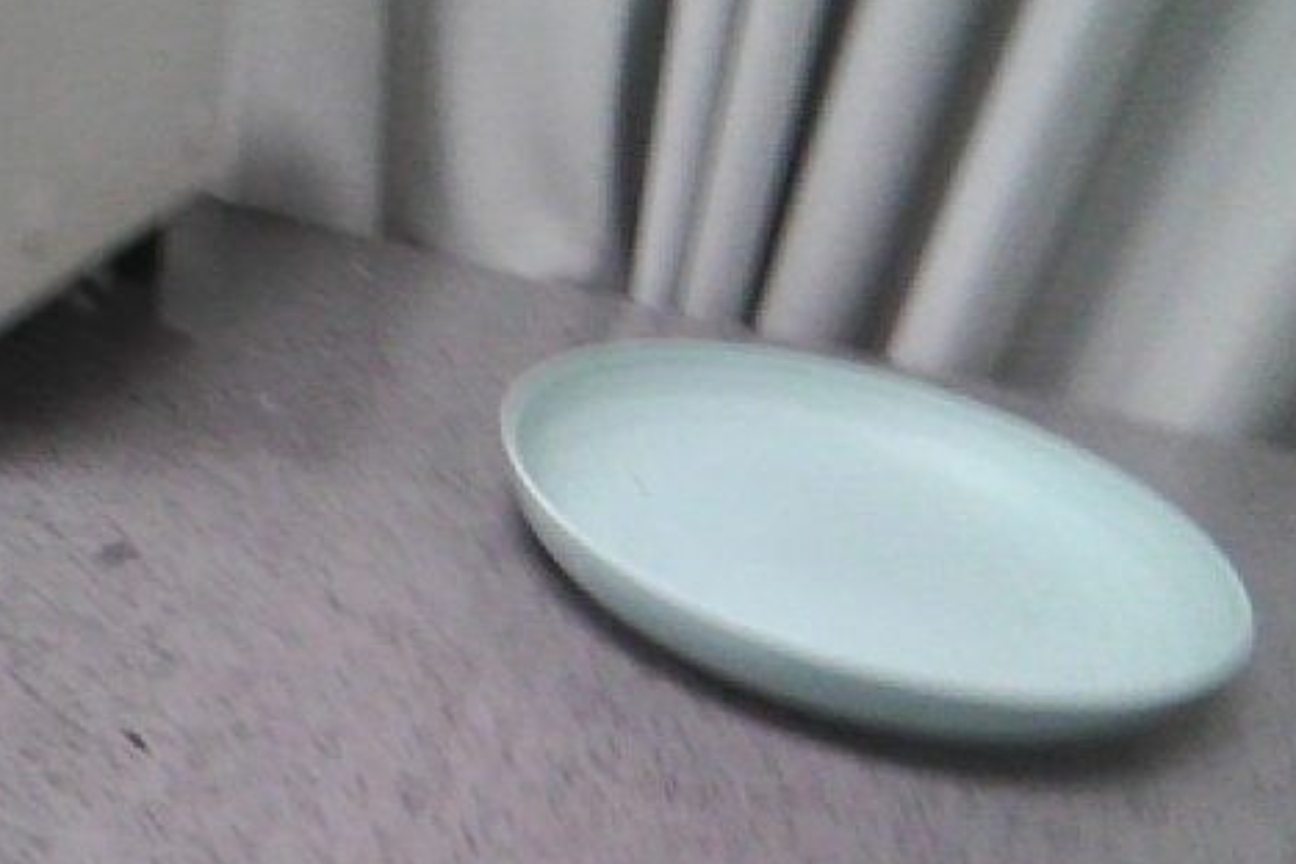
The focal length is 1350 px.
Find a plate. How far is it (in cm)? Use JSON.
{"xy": [854, 538], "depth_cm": 40.7}
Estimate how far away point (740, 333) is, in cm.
57.4
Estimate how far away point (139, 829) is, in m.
0.252
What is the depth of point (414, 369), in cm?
47.4
